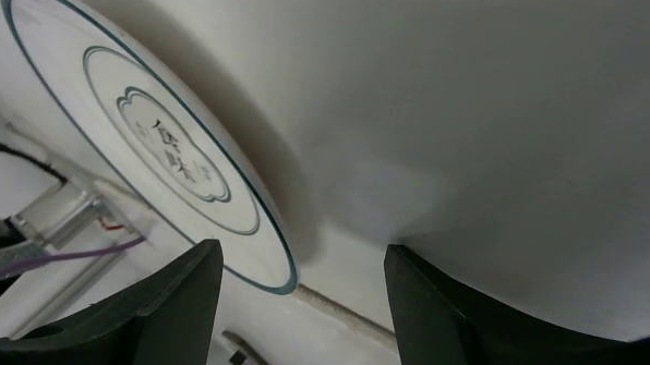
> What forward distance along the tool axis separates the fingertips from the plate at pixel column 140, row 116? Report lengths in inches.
3.1 inches
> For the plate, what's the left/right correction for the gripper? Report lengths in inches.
Left 3.0 inches
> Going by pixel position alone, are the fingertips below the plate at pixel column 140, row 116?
Yes
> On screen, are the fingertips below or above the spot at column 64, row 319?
Above
